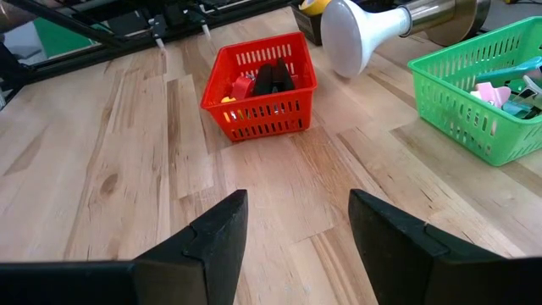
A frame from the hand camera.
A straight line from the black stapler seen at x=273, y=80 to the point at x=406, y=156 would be 18 centimeters long.
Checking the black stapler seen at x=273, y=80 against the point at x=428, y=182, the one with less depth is the point at x=428, y=182.
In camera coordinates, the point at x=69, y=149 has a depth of 37 centimeters.
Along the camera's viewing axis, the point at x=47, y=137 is 41 centimeters out.
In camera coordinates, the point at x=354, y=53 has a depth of 31 centimeters.
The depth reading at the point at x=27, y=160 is 37 centimeters.
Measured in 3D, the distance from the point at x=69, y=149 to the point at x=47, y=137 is 7 centimeters.
